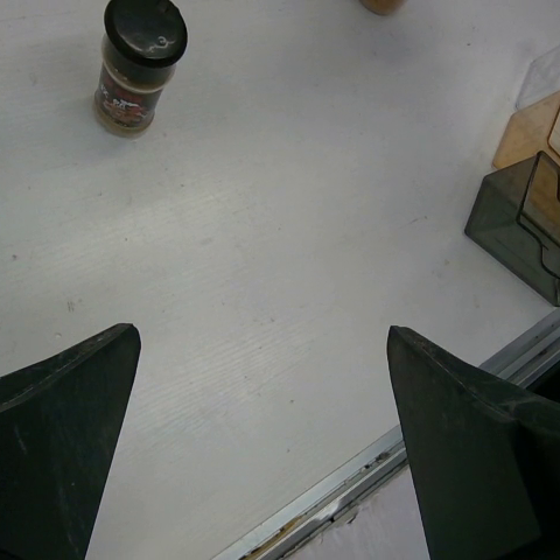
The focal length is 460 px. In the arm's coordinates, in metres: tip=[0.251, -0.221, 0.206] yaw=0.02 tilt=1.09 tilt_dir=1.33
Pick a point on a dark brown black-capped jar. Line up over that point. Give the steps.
Dark brown black-capped jar: pixel (144, 43)
Spot straight below the gripper: (149, 343)
Offset right in the picture ≈ -0.031 m
Offset up in the picture ≈ 0.146 m
Picture right, in the arm's axes = (cos(yaw), sin(yaw)) = (cos(0.02), sin(0.02)) = (1.000, 0.020)
Picture up, in the arm's axes = (-sin(yaw), cos(yaw)) = (-0.020, 1.000)
Move = offset right * picture right + offset up * picture up = -0.031 * (1.000, 0.020) + 0.146 * (-0.020, 1.000) = (-0.034, 0.145) m
New position = tip + move = (0.251, -0.221) + (-0.034, 0.145) = (0.217, -0.076) m
Distance to move = sqrt((-0.034)^2 + 0.145^2) = 0.149 m
Lined up before moving (within 0.02 m)? 0.149 >= 0.02, so no
